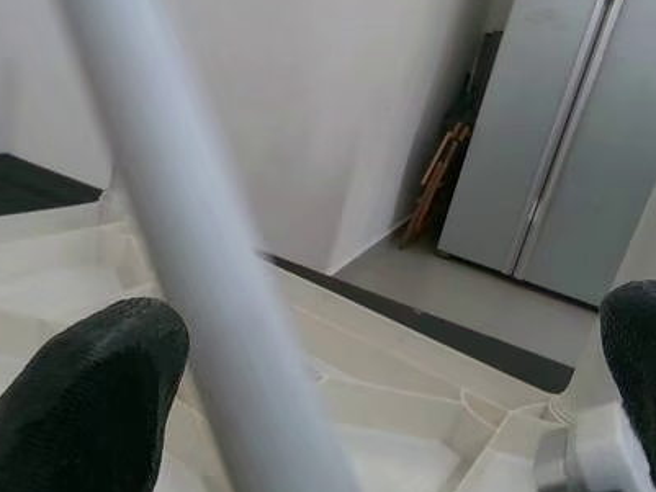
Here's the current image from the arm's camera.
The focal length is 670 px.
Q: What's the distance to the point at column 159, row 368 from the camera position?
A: roughly 88 mm
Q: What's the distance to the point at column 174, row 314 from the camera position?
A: roughly 101 mm
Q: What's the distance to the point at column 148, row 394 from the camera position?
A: roughly 84 mm
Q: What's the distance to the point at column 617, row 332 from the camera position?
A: roughly 95 mm
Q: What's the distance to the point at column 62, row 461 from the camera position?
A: roughly 67 mm
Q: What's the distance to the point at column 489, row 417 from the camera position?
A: roughly 460 mm
